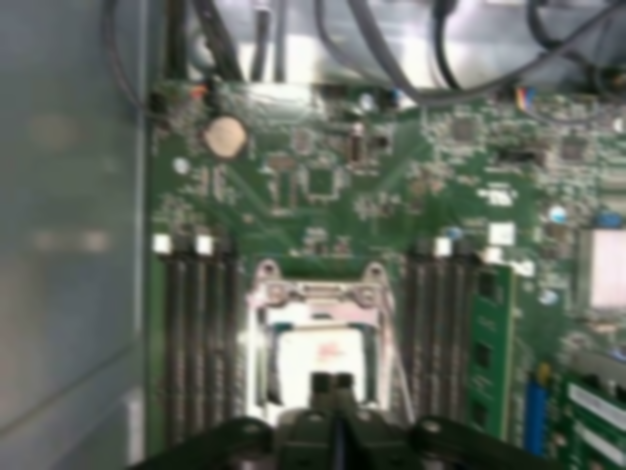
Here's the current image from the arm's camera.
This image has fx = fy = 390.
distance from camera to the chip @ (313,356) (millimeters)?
~195 mm.
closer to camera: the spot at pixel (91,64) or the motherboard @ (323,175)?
The spot at pixel (91,64).
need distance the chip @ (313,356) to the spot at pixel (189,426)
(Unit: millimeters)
~77 mm.
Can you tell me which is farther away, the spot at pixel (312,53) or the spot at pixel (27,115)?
The spot at pixel (312,53).
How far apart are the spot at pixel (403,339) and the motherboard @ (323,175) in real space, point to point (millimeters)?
~95 mm.
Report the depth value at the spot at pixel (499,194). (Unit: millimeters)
~203 mm.
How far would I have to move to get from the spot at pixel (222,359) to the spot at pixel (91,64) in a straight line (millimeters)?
~146 mm.
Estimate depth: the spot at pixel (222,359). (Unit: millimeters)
~202 mm.
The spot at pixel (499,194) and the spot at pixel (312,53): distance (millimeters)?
~126 mm.
